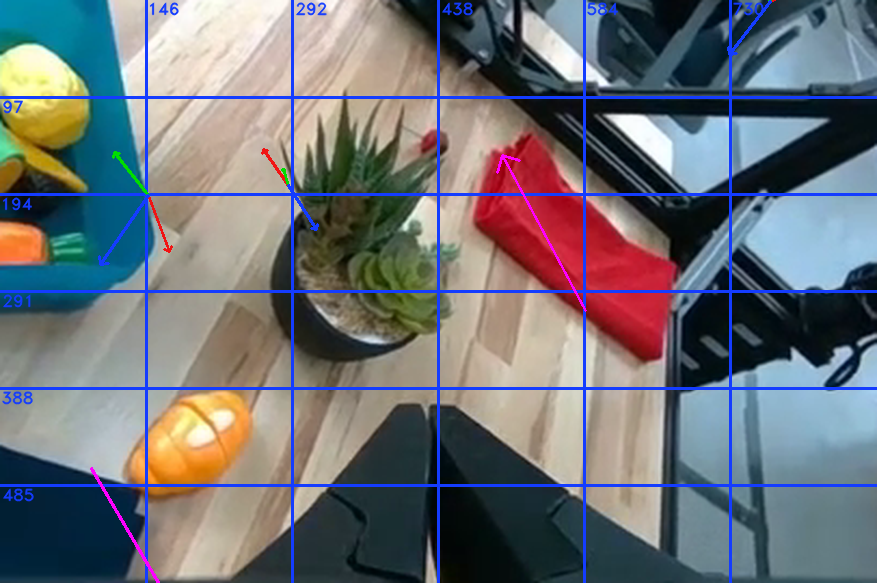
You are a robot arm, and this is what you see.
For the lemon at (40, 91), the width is 44mm.
